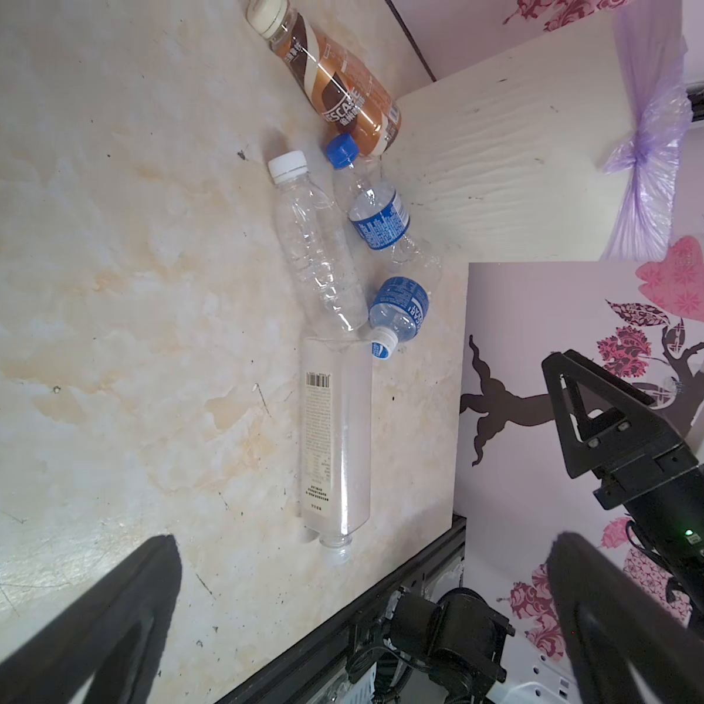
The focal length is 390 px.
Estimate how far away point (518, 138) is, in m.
0.400
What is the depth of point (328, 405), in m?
0.360
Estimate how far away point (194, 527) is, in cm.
29.3
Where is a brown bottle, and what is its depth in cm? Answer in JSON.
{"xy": [349, 96], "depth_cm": 36.1}
